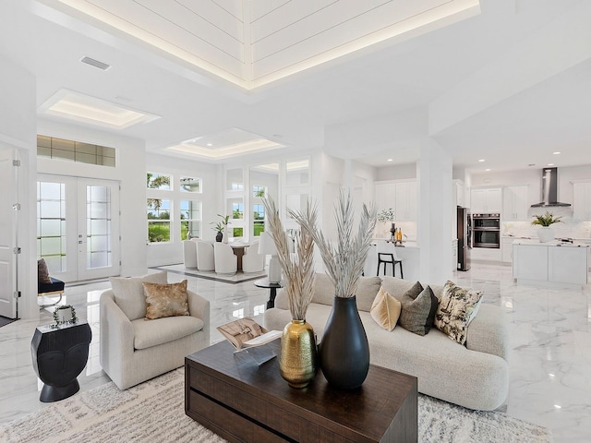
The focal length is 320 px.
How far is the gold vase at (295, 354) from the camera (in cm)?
167.5
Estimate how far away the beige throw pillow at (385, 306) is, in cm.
277.1
